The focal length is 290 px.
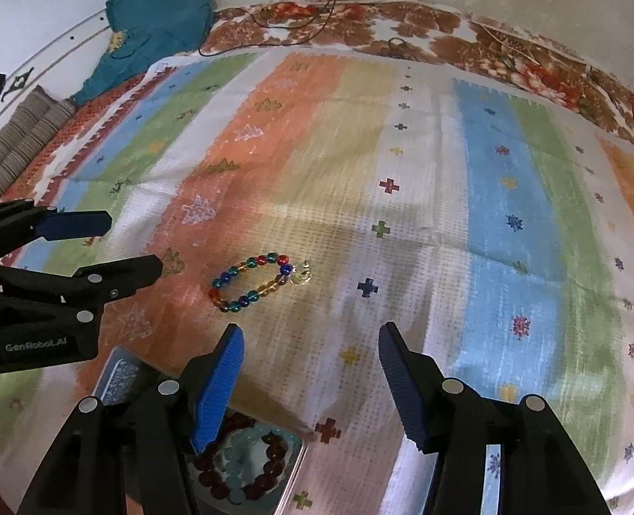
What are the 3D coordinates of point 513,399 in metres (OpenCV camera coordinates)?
(0.157, 0.113, 0.175)

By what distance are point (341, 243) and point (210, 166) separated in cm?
19.2

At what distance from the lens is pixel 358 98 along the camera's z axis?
38.1cm

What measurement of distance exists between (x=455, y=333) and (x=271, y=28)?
0.781 metres

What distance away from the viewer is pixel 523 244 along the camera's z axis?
0.243 meters

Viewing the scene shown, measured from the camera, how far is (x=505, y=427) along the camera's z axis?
6.0 centimetres

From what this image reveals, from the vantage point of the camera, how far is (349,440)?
176 mm

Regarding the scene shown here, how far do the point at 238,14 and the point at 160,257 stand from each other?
82.5 centimetres

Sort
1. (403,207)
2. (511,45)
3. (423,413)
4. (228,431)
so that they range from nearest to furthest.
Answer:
(423,413)
(228,431)
(403,207)
(511,45)

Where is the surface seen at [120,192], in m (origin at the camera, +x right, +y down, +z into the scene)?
(-0.261, -0.087, 0.320)

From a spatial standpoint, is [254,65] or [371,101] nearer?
[371,101]

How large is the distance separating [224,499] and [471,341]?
22.6 cm

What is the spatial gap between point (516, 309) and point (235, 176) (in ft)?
1.037

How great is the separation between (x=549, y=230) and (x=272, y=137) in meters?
0.350

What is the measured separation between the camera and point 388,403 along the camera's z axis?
18.6cm

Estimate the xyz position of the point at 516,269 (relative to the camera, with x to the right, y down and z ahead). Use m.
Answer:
(0.188, 0.011, 0.230)

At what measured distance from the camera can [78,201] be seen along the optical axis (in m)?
0.328

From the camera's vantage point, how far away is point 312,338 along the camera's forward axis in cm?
21.9

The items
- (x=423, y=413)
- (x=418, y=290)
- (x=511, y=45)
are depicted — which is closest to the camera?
(x=423, y=413)

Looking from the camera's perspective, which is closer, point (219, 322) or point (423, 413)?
point (423, 413)

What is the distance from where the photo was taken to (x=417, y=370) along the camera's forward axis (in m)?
0.088

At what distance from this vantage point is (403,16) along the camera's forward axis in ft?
1.747

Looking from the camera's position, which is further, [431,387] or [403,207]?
[403,207]
